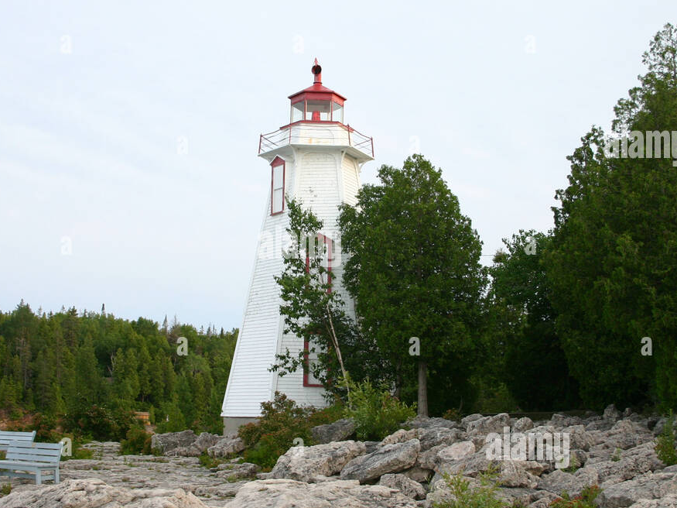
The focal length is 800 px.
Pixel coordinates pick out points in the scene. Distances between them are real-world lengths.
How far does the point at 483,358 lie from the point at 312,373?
22.5 feet

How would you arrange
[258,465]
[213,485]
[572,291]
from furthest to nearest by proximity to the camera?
[572,291] → [258,465] → [213,485]

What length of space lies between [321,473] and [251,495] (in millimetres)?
4939

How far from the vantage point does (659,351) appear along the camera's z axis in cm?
2410

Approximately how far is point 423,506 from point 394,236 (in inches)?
726

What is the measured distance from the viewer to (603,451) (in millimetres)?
17695

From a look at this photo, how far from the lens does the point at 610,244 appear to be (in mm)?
25686

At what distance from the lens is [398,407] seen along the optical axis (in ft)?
79.5

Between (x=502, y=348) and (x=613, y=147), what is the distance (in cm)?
885

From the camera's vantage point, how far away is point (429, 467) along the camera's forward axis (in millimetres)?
16090

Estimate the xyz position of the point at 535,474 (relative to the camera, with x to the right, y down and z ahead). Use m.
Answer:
(3.78, 4.25, 15.41)

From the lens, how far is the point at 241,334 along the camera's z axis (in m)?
34.7

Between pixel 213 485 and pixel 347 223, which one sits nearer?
pixel 213 485

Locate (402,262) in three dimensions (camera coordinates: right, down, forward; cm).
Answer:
(246, 32, 3078)

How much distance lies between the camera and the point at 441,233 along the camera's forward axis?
31.2 meters

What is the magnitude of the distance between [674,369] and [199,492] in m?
14.4

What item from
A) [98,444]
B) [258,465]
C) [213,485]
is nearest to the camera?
[213,485]

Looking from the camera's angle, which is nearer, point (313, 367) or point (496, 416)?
point (496, 416)

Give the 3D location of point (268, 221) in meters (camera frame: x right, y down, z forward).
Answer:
(-3.14, -1.44, 35.75)

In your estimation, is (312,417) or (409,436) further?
(312,417)

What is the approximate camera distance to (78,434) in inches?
1303

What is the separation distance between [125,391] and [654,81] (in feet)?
202

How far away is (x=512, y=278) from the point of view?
124 ft
